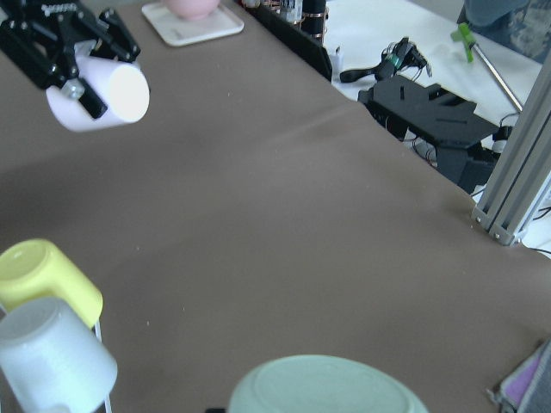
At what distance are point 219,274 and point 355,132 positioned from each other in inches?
15.07

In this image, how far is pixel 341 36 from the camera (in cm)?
127.0

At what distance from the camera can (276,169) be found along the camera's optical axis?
671 millimetres

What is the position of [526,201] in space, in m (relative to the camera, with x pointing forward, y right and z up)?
(0.490, 0.308, 0.004)

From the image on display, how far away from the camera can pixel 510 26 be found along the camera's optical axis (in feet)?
3.995

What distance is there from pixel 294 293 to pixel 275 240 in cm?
9.1

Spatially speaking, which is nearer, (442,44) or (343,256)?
(343,256)

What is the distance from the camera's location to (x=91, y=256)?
547 mm

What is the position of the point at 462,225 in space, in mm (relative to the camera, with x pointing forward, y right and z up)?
(571, 267, -30)

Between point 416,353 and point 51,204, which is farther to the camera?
point 51,204

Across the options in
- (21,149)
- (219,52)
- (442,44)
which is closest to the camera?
(21,149)

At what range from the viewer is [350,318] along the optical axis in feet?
1.553

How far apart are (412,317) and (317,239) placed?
0.161 meters

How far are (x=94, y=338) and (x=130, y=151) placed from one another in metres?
0.447

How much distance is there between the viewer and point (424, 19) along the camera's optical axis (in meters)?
1.363

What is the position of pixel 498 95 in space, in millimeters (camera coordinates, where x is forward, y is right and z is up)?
(1002, 558, 276)

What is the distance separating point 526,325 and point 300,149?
0.424 m

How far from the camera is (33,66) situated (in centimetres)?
37.0

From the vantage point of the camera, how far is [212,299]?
496 mm

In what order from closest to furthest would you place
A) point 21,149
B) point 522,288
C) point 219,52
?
1. point 522,288
2. point 21,149
3. point 219,52

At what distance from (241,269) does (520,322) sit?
1.120 ft

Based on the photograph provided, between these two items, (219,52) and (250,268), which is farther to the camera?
(219,52)

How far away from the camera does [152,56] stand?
38.78 inches
